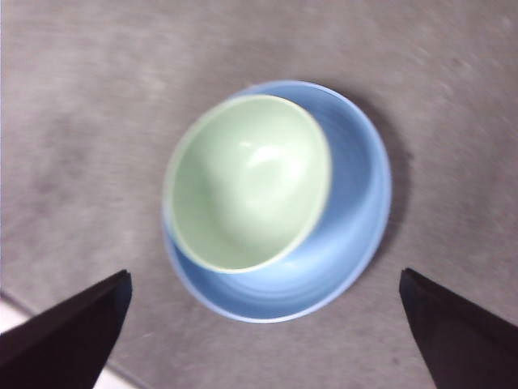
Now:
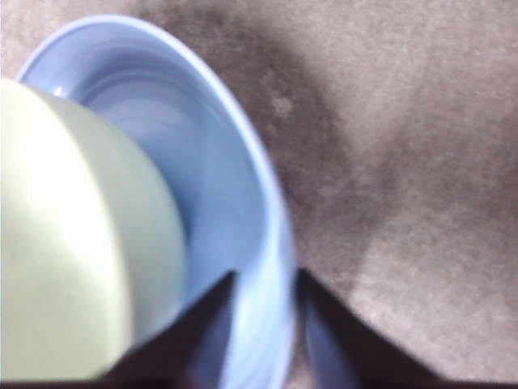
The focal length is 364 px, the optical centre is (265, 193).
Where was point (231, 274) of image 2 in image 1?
on the gripper
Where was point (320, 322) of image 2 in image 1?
on the gripper
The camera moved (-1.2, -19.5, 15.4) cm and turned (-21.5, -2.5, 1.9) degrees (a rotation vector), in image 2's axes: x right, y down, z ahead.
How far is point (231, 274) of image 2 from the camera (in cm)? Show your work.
Match in image 1: it moves with the camera, so can't triangulate
Depth by eye ≈ 11.6 cm
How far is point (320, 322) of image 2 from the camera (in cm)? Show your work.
Match in image 1: it moves with the camera, so can't triangulate
Depth by eye ≈ 8.6 cm
